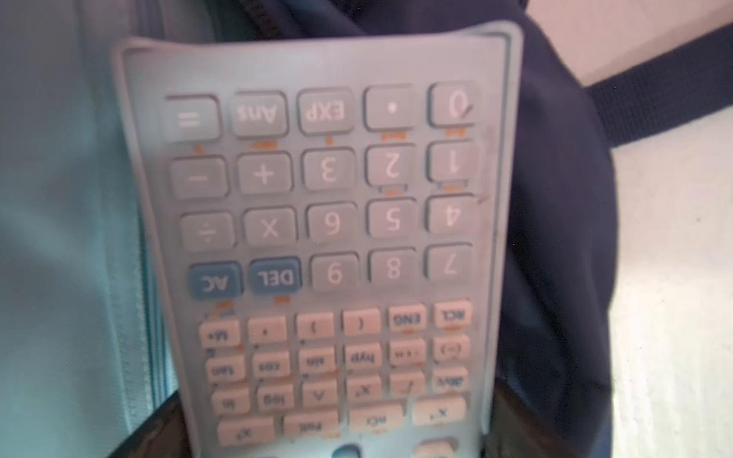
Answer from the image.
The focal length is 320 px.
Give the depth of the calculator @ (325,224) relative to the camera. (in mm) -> 66mm
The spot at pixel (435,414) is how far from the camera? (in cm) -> 8.2cm
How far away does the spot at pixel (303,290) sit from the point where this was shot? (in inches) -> 2.7in
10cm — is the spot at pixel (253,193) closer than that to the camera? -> Yes
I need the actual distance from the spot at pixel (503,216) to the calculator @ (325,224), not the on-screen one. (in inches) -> 1.5in
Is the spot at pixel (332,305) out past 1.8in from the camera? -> Yes
